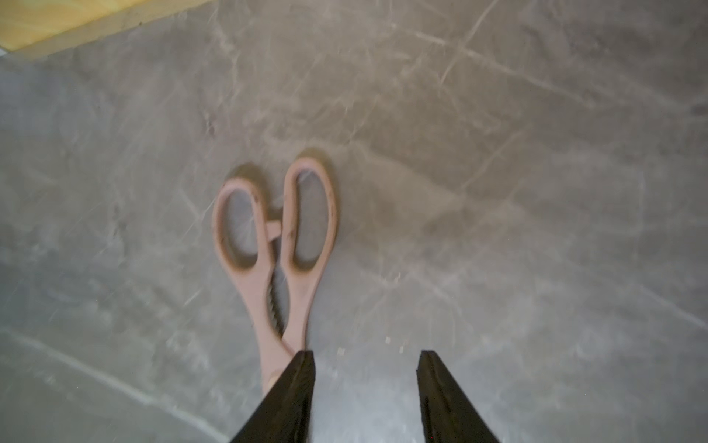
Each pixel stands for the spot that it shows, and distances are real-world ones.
Input: What's the straight distance from pixel (172, 281) over to pixel (639, 37)?
Output: 0.32 meters
Input: What's the straight distance from pixel (566, 116) over to pixel (94, 322)?
Output: 0.33 meters
Input: What's the straight distance from pixel (237, 156) over to pixel (302, 263)?
Output: 0.08 meters
